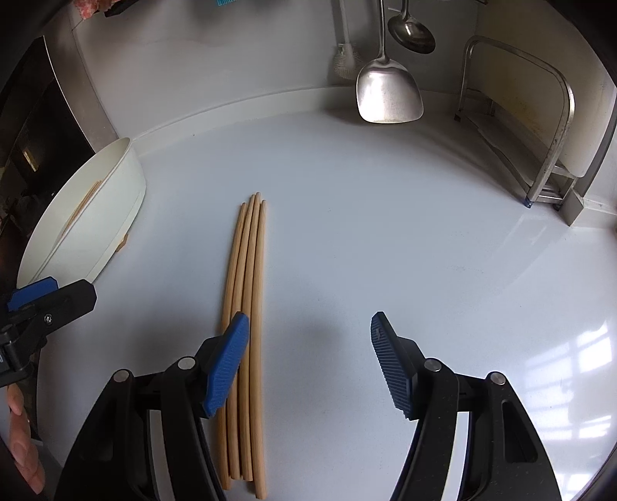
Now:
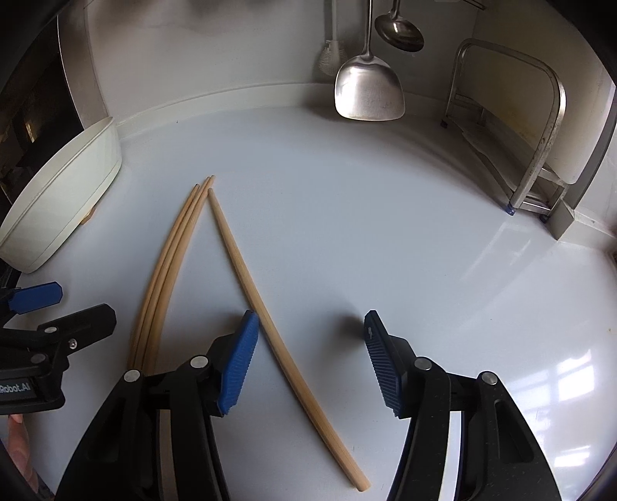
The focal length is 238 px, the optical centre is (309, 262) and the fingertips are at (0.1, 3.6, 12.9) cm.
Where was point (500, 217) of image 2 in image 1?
[518, 210]
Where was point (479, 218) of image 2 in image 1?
[495, 212]
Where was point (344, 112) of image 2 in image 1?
[368, 116]
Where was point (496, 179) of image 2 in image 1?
[513, 174]
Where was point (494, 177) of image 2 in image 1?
[511, 172]
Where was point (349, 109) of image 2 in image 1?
[372, 113]
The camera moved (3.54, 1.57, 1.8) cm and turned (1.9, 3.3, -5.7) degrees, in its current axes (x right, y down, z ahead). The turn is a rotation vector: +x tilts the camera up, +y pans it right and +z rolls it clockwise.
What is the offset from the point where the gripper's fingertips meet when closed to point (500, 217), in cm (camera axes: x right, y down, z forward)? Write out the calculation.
In image 1: (518, 210)
Lens distortion: significant, but it mostly cancels in the depth
With the camera's turn undone = (518, 210) rotated by (-1.9, -3.3, 5.7) degrees = (497, 240)
Shift in y = 240 − 217 = 23 px
Pixels from centre = 240 − 262 = -22 px
Depth = (focal length × move down − pixels from centre × move ahead) / shift = (238 × 1.57 − (-22) × 1.8) / 23 = (373.66 − (-39.6)) / 23 = 413.26 / 23 = 18.0 cm
Right of the camera ≈ 19.4 cm
Down from the camera ≈ -4.5 cm
Offset = (right, down, depth) − fingertips = (19.4, -4.5, 18.0) − (0.1, 3.6, 12.9) = (19.3, -8.1, 5.1) cm
Would the fingertips close on that exact spot? no
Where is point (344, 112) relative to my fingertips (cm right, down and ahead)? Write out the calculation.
In image 1: (368, 116)
Lens distortion: too large to triangulate
Estimated depth ≈ 25.8 cm
Right of the camera ≈ 4.6 cm
Down from the camera ≈ -19.2 cm
Offset = (right, down, depth) − fingertips = (4.6, -19.2, 25.8) − (0.1, 3.6, 12.9) = (4.5, -22.8, 12.9) cm
Would the fingertips close on that exact spot? no
